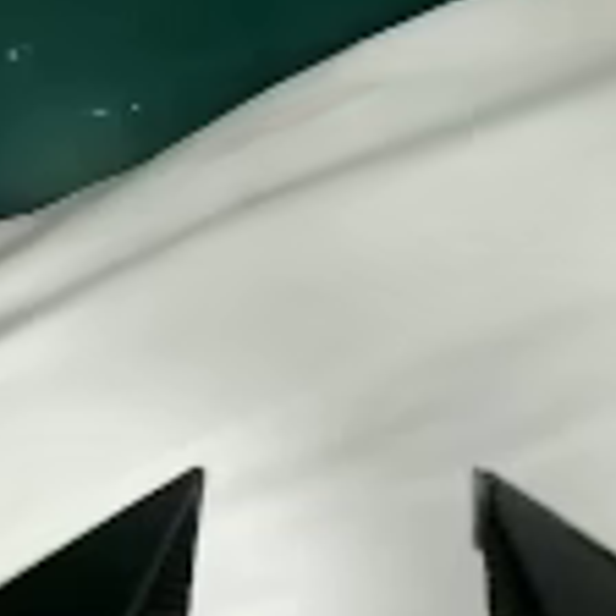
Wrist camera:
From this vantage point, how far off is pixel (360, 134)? 32.1 cm
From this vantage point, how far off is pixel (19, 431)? 32.7 cm
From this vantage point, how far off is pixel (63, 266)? 33.0 cm
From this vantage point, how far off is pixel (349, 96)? 32.2 cm
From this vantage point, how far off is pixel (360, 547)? 32.9 cm
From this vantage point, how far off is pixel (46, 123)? 33.2 cm
